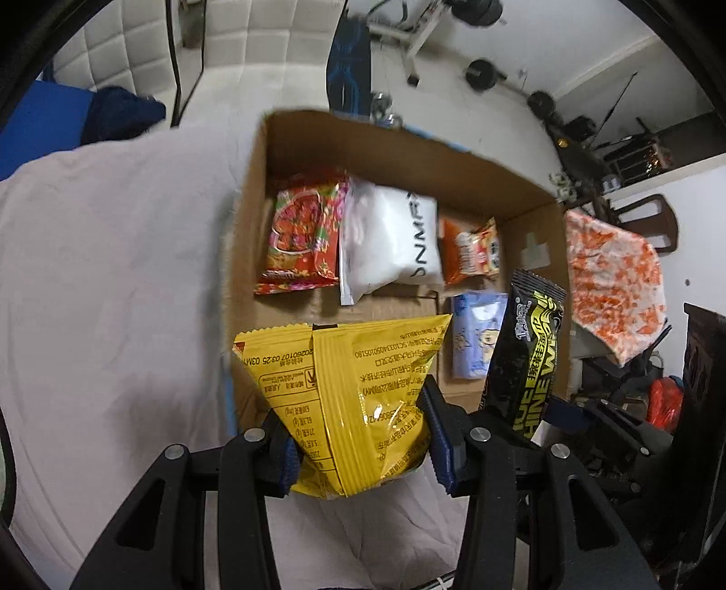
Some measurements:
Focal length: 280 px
Operator: Quick check: the red snack bag near (308, 209) wider than 130 mm? Write 1 for yes and 0 for no.
Robot: 0
Operator: Of the white pillow pack and the yellow packet near (344, 388), which lies nearer to the camera?
Robot: the yellow packet
Operator: How far is it from the yellow packet near (344, 388) over to the cardboard box near (475, 189)?
Robot: 277 mm
Operator: Which lies at the greater depth: the red snack bag near (308, 209) or the cardboard box?
Robot: the cardboard box
Operator: In three-dimensional space, how far apart are the red snack bag near (308, 209) and the white pillow pack near (386, 242)?
Robot: 73 mm
